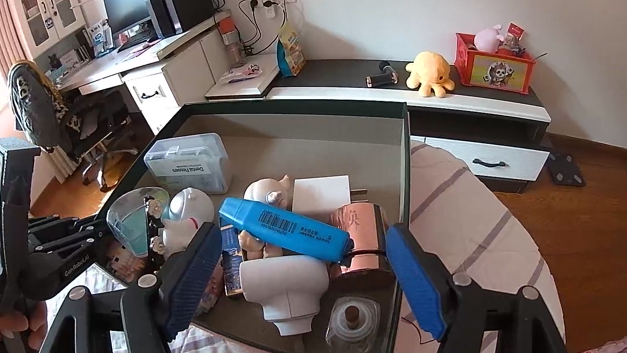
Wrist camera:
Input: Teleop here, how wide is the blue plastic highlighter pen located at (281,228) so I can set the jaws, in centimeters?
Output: 2.4 cm
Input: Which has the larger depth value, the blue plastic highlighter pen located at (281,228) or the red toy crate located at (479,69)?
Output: the red toy crate
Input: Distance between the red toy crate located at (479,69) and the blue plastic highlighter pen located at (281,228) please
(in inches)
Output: 41.3 in
